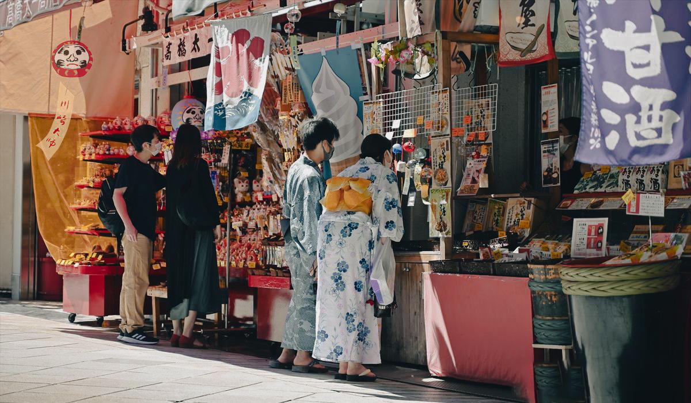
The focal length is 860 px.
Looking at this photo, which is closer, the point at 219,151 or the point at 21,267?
the point at 219,151

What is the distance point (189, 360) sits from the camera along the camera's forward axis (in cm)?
793

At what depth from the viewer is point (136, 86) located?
13453 mm

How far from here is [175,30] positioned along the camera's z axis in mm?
10086

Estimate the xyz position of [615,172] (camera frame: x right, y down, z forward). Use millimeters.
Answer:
(2265, -244, 7172)

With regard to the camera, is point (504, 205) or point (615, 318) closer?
point (615, 318)

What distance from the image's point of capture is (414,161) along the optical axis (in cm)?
770

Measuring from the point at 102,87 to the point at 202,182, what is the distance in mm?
3820

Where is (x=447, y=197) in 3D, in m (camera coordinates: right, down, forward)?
(0.87, -0.04, 7.30)

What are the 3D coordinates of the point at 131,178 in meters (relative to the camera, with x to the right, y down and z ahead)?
(-2.33, -0.25, 9.30)

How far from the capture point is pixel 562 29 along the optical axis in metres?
7.38

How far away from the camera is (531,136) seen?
27.9 feet

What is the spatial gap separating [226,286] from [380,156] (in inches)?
142

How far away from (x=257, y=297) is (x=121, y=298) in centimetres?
158

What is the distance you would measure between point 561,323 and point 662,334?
27.2 inches

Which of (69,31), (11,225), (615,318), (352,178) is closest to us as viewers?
(615,318)

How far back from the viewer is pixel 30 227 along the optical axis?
14.0 metres

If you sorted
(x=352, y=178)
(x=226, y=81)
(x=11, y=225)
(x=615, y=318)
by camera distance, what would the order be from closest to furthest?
1. (x=615, y=318)
2. (x=352, y=178)
3. (x=226, y=81)
4. (x=11, y=225)

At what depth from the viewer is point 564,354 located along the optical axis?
5770mm

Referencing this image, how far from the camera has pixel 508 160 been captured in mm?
8531

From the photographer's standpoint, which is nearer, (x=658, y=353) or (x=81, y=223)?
(x=658, y=353)

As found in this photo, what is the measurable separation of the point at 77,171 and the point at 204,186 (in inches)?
192

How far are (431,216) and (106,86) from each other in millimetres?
6258
